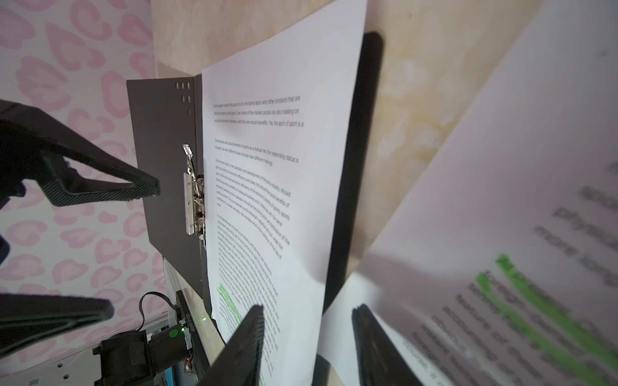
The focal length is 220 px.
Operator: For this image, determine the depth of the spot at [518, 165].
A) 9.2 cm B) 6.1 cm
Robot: B)
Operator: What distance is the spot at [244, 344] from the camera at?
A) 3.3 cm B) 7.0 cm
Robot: B)
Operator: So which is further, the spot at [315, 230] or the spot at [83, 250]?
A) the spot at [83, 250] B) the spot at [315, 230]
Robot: A)
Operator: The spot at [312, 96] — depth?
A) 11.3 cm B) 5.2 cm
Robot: A)
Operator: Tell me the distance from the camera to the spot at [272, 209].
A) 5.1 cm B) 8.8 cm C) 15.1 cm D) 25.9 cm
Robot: C)
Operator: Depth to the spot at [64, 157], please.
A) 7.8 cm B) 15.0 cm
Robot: B)
